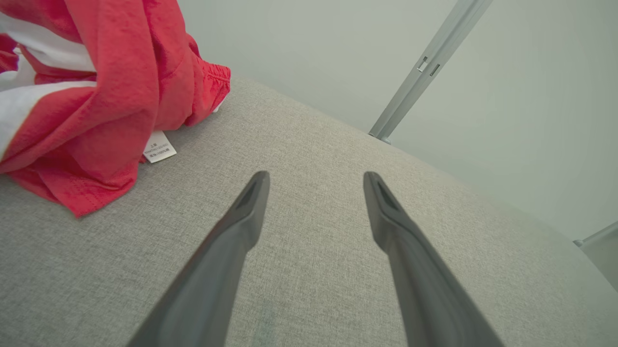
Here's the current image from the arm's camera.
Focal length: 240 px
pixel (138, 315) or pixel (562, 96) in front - pixel (138, 315)
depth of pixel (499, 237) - 335 mm
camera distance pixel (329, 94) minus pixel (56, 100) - 554 mm
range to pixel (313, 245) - 207 mm
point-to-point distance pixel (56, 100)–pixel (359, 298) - 236 mm
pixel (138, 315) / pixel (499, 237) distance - 424 mm
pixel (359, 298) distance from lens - 191 mm
